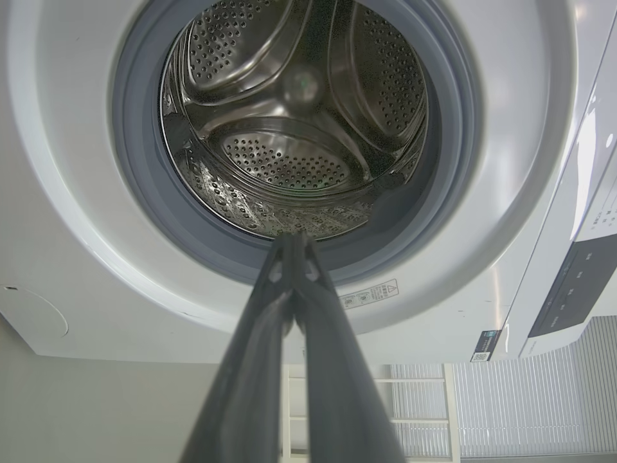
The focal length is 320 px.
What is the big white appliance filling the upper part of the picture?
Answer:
It is a front-loading washing machine.
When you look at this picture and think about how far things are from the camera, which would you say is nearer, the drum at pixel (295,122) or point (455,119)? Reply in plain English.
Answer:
I'd say point (455,119).
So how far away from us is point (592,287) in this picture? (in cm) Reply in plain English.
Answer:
The depth is 38.3 centimetres.
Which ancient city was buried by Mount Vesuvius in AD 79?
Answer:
Pompeii
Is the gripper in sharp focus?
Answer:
No, it looks blurry
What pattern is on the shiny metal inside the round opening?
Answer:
Many small round holes
